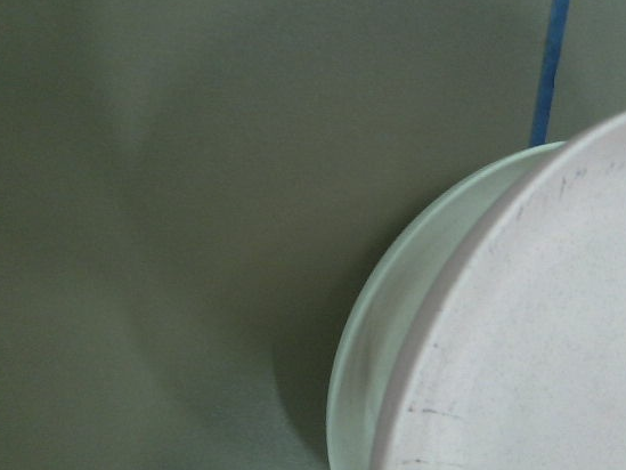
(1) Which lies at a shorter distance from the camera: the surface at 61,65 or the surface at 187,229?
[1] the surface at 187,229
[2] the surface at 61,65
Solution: [2]
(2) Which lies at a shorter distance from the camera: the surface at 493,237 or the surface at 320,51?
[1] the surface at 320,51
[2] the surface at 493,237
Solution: [2]
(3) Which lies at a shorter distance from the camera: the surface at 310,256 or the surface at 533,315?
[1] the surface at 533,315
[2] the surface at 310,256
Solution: [1]
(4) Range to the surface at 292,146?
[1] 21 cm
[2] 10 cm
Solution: [1]
